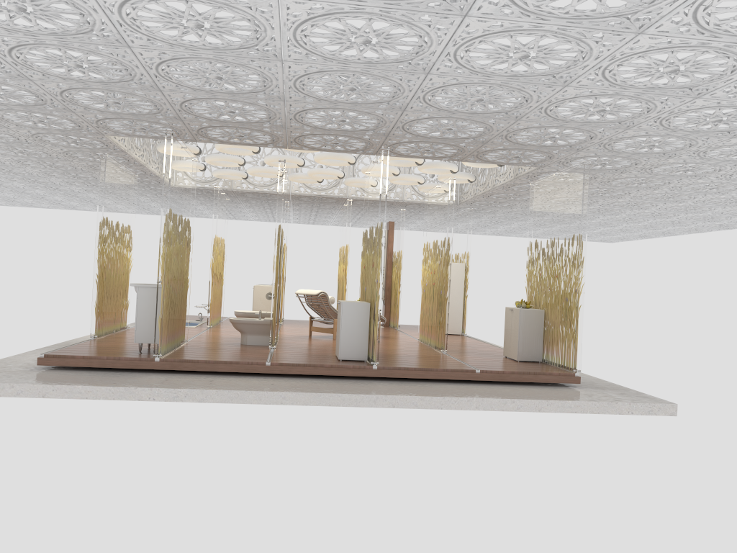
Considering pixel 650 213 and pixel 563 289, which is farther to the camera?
pixel 650 213

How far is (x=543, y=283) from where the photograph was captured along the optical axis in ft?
29.3

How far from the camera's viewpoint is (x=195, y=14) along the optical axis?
445cm

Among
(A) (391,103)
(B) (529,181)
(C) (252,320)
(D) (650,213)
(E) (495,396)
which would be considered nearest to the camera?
(A) (391,103)

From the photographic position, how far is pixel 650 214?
13995 mm

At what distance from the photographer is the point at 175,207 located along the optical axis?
7.67m

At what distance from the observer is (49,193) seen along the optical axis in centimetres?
1587

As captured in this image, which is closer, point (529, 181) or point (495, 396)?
point (495, 396)

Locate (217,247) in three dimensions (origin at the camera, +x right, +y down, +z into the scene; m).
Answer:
(-2.82, -0.54, 11.93)

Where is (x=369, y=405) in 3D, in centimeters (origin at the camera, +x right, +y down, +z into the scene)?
(1, 132, 655)

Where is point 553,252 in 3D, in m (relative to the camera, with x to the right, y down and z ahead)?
(2.50, -0.33, 8.62)

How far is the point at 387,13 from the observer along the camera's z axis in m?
4.29

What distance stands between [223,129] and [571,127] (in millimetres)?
4136

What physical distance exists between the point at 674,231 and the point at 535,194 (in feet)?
32.4

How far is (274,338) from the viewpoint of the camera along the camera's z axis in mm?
8894

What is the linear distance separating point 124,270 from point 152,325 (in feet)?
9.84

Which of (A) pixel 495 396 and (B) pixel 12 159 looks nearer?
(A) pixel 495 396

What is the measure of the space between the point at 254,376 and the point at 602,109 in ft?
15.4

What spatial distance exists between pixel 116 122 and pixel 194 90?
7.08 feet

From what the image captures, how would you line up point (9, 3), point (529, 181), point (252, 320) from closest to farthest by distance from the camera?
point (9, 3) → point (252, 320) → point (529, 181)

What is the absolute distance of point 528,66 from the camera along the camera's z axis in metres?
5.16

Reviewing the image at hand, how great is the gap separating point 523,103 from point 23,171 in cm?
1022

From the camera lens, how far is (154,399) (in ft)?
20.7
